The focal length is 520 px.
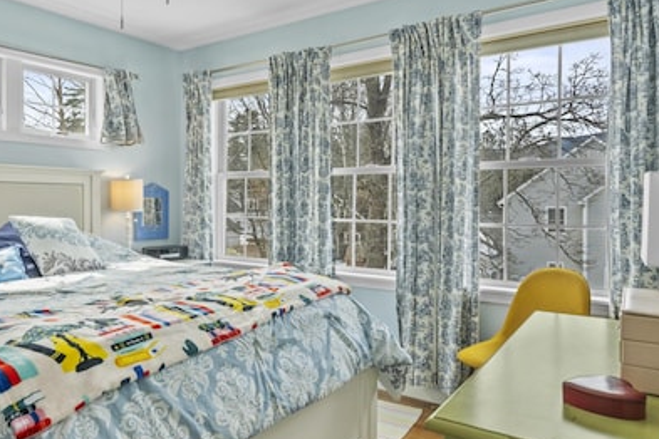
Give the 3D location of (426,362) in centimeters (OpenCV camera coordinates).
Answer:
(59, 88, 335)

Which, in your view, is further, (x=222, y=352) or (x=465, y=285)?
(x=465, y=285)

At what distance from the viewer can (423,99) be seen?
334 cm

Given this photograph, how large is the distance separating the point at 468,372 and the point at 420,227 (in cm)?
92

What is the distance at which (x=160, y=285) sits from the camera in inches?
93.7

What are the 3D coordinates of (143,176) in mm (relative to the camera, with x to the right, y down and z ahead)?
(-1610, -369, 4367)

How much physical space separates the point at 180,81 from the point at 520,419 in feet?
14.3

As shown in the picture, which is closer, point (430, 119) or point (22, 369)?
point (22, 369)

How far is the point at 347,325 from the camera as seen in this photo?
2.39m

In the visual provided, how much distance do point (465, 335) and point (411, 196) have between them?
2.95 feet

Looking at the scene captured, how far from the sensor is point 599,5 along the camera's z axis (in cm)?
295

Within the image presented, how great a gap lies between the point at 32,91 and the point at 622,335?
385cm

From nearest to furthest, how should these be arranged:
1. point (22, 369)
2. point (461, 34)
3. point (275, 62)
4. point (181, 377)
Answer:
point (22, 369), point (181, 377), point (461, 34), point (275, 62)

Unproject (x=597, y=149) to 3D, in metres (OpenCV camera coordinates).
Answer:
(1.49, -0.40, 3.11)

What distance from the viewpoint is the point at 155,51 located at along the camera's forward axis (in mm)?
4472

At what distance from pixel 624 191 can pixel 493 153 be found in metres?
0.82

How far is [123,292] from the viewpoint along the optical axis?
2217 mm

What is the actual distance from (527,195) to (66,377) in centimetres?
281

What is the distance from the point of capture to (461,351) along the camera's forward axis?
3011 mm

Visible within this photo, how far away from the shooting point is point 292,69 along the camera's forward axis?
3.94m

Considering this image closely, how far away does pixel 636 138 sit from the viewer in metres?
2.75

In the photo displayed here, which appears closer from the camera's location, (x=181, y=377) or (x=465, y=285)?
(x=181, y=377)

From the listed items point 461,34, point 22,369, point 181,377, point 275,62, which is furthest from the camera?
point 275,62
